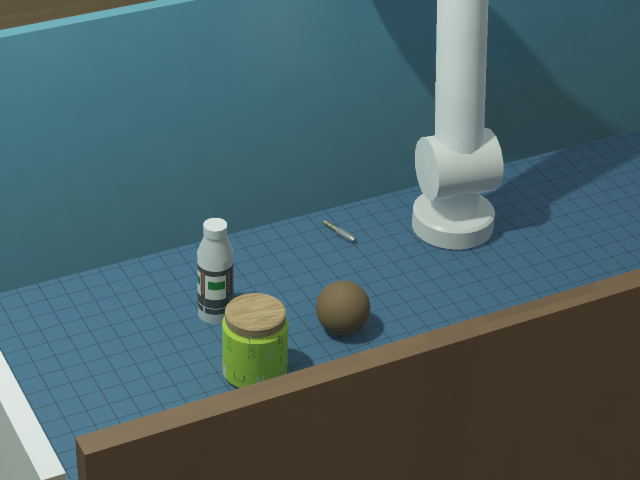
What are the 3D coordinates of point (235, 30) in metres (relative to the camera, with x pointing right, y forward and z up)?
(-0.119, 2.237, 0.295)

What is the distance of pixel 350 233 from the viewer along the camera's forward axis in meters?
2.221

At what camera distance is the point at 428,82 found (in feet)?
8.055

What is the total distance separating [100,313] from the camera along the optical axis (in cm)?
207.1

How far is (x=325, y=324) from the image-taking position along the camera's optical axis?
2.024 metres

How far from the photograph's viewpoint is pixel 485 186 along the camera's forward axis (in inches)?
85.95

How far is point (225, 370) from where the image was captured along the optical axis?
6.422ft

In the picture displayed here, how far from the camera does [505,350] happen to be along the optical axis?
123.6 centimetres

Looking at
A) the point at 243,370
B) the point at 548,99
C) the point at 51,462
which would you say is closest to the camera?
the point at 51,462

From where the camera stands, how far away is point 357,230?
2.247m

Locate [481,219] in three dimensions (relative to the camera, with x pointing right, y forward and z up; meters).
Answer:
(0.226, 2.218, 0.029)

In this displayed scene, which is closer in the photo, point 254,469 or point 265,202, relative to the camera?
point 254,469

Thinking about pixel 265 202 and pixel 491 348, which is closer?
pixel 491 348

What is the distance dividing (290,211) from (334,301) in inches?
18.80

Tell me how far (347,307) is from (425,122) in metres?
0.575

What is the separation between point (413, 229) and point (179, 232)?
37.1 centimetres

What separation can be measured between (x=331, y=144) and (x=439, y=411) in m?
1.228
